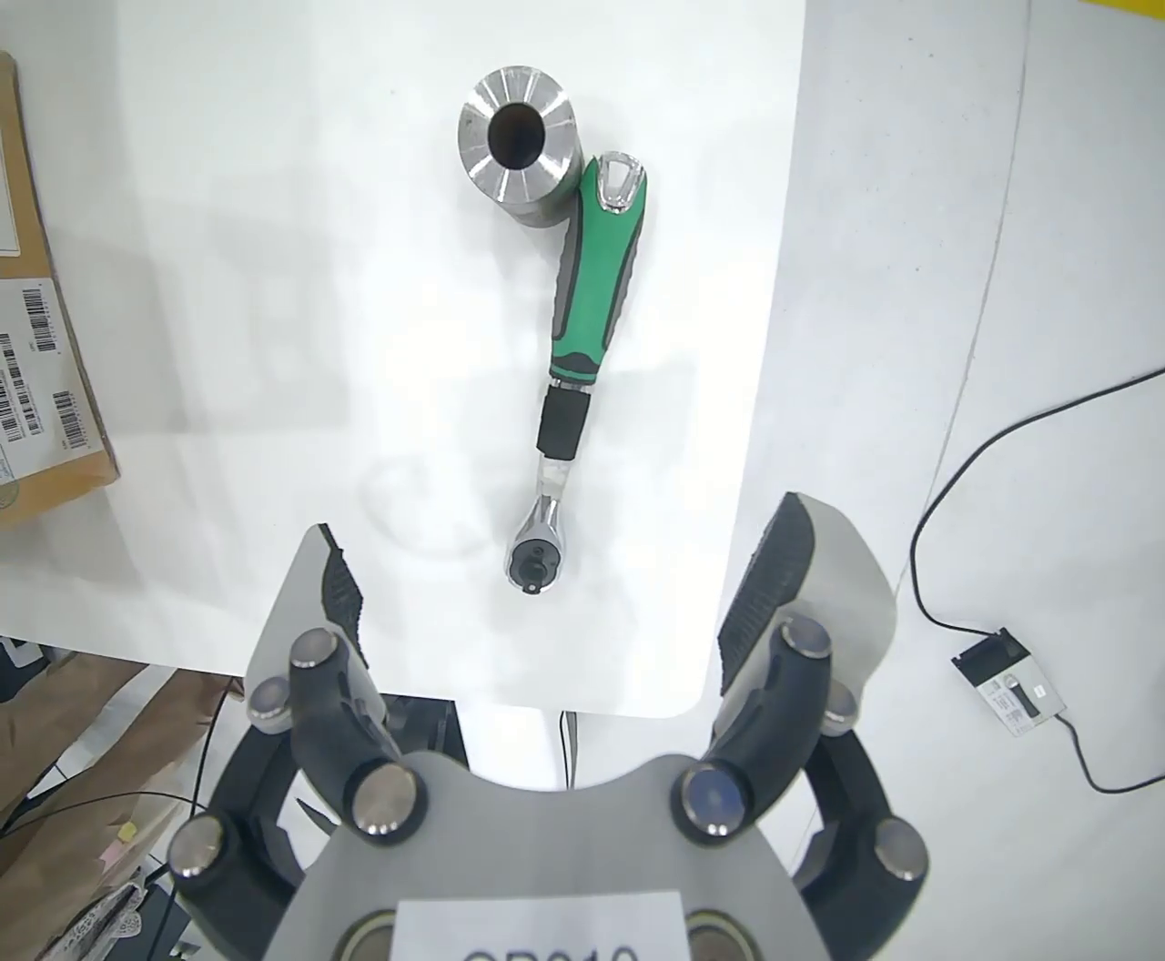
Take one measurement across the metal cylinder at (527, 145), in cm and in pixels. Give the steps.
Physical size: about 3.8 cm
Opposite edges: (461, 159), (577, 136)
Apparent size = sqrt((577 - 461)^2 + (159 - 136)^2) = 118 px
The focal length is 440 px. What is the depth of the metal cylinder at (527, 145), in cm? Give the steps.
Distance from the camera = focal length * physical size / apparent size = 440 * 3.8 / 118 = 14.2 cm
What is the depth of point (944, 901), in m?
1.19
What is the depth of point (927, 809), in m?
1.04
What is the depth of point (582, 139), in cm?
17.2
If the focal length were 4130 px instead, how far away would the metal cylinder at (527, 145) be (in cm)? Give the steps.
Distance from the camera = focal length * physical size / apparent size = 4130 * 3.8 / 118 = 133.0 cm
